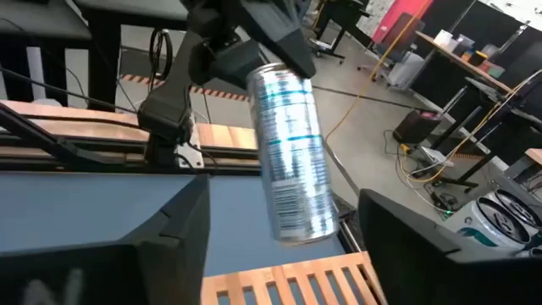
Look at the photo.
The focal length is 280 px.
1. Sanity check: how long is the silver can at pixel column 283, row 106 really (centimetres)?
13.6 cm
